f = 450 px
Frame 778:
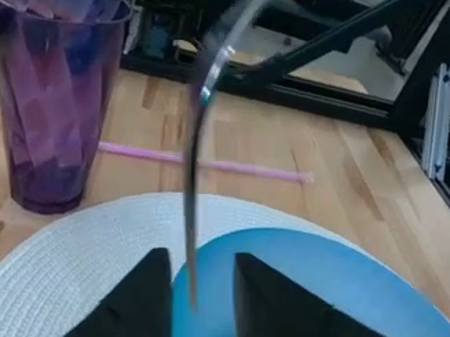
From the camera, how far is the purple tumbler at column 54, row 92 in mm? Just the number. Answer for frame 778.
276
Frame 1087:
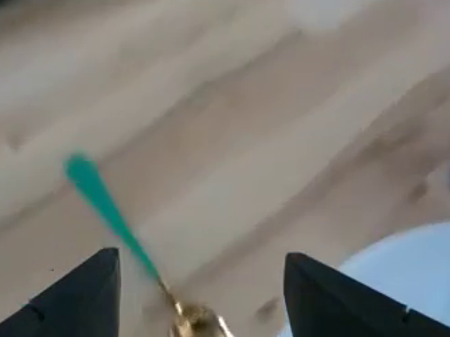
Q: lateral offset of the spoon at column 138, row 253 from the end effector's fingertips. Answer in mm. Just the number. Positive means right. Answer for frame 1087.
-30
